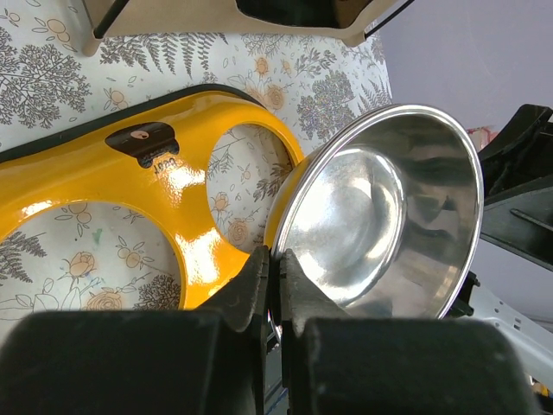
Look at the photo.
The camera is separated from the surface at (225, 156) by 35.4 cm.
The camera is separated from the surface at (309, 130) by 45.6 cm.
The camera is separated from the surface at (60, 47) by 24.6 cm.
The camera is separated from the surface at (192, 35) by 32.8 cm.
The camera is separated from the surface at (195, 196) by 27.4 cm.
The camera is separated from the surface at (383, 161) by 19.1 cm.
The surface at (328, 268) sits 19.5 cm from the camera.
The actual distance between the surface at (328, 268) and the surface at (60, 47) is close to 25.0 cm.
